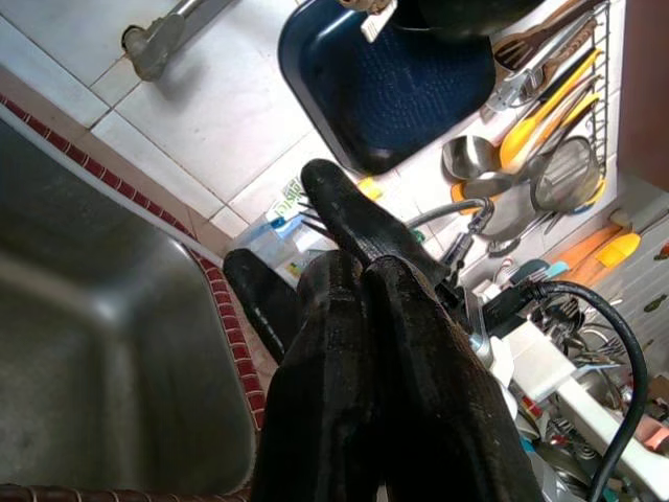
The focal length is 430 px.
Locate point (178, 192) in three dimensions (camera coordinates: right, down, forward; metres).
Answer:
(-0.212, -0.076, 0.545)

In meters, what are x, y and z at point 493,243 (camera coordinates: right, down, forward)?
(0.343, -0.018, 0.926)

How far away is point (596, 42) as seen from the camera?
67.1cm

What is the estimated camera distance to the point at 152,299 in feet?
1.568

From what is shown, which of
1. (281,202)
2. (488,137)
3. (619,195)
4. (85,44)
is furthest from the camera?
(619,195)

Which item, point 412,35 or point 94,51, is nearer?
point 94,51

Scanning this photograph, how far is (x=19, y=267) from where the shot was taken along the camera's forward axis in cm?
41.1

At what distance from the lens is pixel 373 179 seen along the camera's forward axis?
0.681 m

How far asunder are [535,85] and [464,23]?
10.87 inches

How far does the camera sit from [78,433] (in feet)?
1.255

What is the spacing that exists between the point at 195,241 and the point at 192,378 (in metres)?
0.157

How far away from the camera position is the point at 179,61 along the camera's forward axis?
452 millimetres

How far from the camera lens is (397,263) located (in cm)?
9.1

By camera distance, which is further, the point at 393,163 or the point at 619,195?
the point at 619,195

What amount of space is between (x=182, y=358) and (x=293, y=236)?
0.241 metres

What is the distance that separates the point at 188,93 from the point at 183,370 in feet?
1.015

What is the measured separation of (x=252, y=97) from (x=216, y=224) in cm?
18.8

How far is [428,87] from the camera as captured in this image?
0.570 meters

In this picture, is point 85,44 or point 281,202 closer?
point 85,44

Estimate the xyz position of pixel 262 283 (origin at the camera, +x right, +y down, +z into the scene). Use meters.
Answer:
(-0.027, 0.011, 0.146)

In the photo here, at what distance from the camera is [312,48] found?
48.0 centimetres

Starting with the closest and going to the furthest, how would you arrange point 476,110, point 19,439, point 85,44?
point 19,439 → point 85,44 → point 476,110

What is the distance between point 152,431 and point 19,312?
17.6 cm
